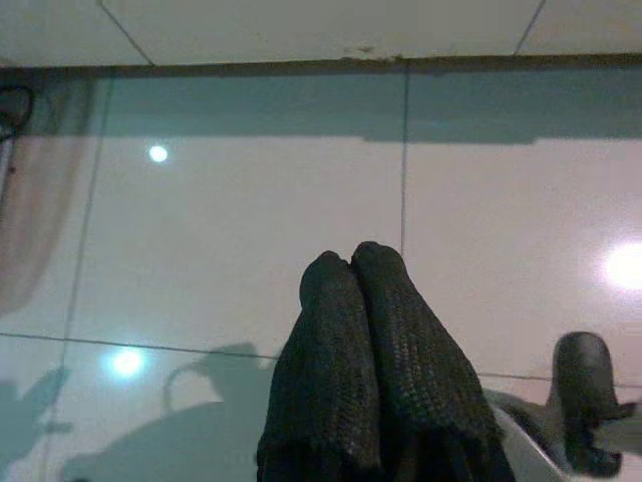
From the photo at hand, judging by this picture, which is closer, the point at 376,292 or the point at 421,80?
the point at 376,292

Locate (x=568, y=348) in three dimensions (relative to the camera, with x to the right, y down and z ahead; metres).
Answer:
(0.350, 0.155, 0.576)

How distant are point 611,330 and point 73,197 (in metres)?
0.92

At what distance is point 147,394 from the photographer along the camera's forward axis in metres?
0.65

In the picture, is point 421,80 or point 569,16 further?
point 421,80

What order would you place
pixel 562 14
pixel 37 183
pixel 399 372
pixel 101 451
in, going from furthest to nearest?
pixel 37 183
pixel 101 451
pixel 562 14
pixel 399 372

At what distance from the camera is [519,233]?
62.3 cm

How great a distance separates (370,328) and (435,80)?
69.8 centimetres

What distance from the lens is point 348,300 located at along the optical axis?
0.07 meters

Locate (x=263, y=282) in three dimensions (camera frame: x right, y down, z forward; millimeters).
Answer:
(-99, 68, 660)

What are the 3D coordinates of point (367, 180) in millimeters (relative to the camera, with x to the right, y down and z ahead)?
(72, -100, 668)

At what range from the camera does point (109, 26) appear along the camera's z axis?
599 millimetres

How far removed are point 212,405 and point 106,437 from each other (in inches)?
7.29

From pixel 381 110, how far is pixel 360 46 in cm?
11.4

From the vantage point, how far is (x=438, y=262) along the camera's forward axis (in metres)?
0.63

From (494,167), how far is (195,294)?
0.53 metres

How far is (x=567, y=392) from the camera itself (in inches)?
22.10

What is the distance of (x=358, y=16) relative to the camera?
545 millimetres

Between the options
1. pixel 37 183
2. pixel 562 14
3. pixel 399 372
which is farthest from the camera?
pixel 37 183

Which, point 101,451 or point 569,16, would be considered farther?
point 101,451

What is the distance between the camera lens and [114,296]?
2.256 feet

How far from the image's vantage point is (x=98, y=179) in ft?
2.42

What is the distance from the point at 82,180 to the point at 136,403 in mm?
412
